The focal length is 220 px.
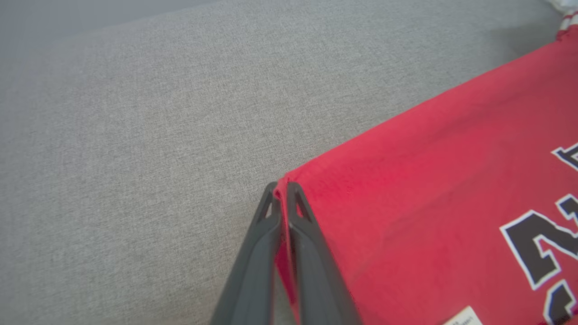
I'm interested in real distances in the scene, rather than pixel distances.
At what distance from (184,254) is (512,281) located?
20.3 centimetres

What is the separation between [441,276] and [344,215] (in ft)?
0.218

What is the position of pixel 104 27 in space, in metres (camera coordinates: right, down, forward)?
(-0.210, -0.148, 0.241)

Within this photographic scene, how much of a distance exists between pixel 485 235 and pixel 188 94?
24.0cm

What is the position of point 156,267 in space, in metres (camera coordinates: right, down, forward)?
(-0.080, 0.066, 0.132)

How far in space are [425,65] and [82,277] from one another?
1.003 ft

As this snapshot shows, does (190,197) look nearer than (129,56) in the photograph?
Yes

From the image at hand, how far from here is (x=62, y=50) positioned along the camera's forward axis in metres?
0.225

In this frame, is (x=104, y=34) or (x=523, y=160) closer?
(x=523, y=160)

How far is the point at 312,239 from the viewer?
0.235 ft

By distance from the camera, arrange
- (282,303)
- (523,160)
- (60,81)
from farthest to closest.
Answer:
(60,81)
(523,160)
(282,303)

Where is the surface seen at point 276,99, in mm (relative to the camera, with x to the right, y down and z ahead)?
(-10, -47, 182)

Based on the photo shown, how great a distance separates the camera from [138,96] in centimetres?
18.7

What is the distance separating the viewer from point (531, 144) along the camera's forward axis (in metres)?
0.167

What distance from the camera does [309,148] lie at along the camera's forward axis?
0.537ft

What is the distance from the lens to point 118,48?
219 mm

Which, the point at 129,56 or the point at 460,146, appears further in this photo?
the point at 129,56

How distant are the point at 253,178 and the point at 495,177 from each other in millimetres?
173

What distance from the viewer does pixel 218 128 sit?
0.171 m

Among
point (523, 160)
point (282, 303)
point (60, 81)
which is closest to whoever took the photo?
point (282, 303)

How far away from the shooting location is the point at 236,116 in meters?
0.176

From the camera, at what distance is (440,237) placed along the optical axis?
5.47 inches

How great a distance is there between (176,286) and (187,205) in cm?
4.7
